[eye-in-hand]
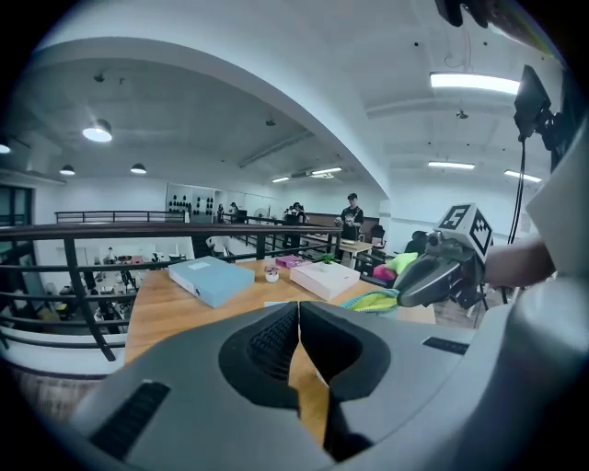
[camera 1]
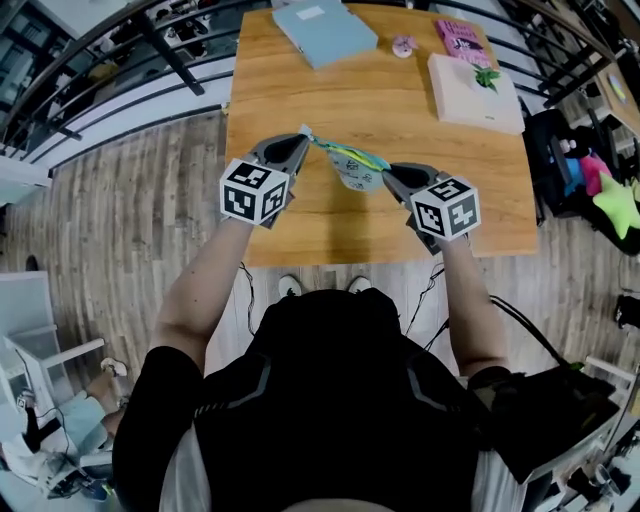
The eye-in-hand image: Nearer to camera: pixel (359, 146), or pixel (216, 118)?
Pixel (359, 146).
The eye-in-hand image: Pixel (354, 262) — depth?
1.86 m.
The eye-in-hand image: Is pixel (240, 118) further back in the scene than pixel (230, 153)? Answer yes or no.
No.
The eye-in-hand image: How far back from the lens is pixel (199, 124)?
2.72 m.
